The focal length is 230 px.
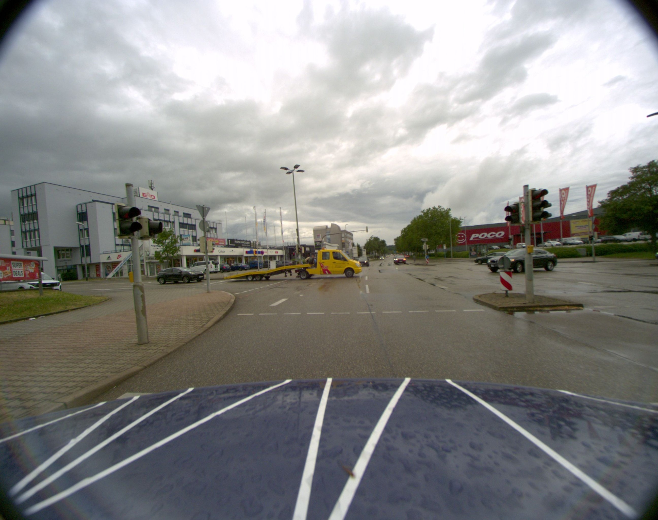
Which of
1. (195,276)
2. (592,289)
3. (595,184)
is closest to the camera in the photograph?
(592,289)

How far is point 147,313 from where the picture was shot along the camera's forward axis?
308 inches

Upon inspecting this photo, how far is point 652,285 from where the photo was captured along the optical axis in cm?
879

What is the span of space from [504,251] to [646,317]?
37.7 metres

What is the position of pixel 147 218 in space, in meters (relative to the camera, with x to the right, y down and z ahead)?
(-39.08, -9.35, 49.40)

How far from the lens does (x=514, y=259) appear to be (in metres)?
15.4

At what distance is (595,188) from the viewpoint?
95.2ft

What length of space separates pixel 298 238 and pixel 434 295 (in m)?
15.2

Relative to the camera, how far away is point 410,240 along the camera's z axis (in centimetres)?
7964

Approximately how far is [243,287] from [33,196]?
175 ft

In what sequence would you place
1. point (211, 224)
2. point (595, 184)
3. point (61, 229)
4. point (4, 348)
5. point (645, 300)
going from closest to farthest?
point (4, 348) < point (645, 300) < point (595, 184) < point (61, 229) < point (211, 224)

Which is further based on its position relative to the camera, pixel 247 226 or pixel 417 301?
pixel 247 226

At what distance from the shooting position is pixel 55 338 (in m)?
5.44

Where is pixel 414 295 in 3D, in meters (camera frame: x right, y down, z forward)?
(3.40, 1.33, 9.33)

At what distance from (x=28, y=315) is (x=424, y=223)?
6570 cm

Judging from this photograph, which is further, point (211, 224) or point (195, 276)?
point (211, 224)

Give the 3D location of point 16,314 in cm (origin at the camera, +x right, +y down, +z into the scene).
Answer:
(-984, 163, 725)

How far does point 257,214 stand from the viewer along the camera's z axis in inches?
1360

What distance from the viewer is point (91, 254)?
4208 cm

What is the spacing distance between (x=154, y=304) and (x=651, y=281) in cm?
2056

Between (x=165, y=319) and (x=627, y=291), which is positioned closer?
(x=165, y=319)

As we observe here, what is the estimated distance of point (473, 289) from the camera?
10042 mm

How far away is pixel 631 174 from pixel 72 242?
80.7m
